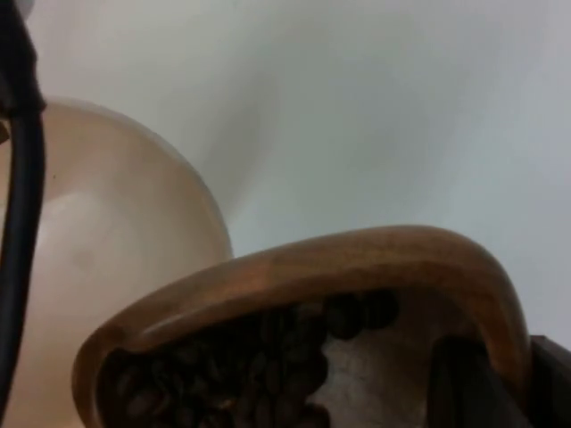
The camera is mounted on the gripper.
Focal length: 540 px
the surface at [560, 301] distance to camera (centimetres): 39.7
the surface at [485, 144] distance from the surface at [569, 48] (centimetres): 9.5
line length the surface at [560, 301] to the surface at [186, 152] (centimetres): 28.7
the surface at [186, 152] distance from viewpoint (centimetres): 36.7
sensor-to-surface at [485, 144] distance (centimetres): 39.0
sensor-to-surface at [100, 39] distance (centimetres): 36.1
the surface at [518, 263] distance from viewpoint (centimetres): 39.3
